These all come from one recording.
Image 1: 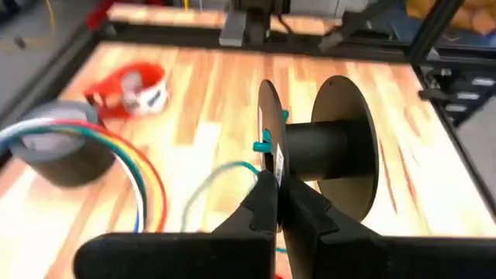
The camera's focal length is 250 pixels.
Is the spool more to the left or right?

right

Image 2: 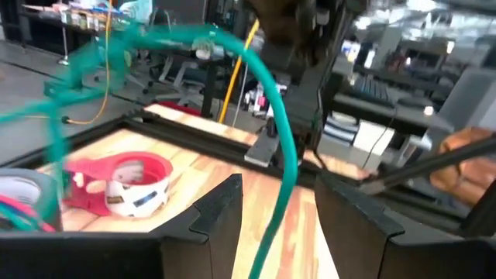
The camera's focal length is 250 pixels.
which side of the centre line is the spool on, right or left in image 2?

left

